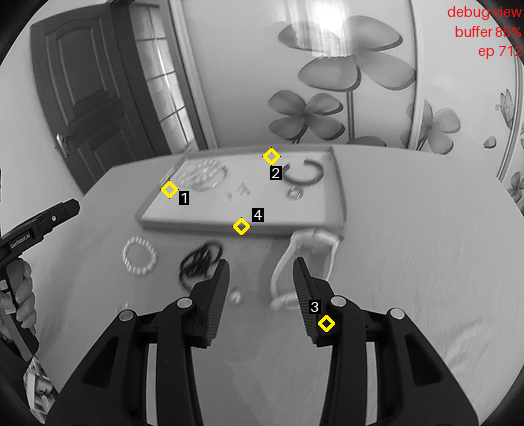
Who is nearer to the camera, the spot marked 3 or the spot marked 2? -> The spot marked 3
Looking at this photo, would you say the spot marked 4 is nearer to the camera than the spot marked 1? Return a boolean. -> True
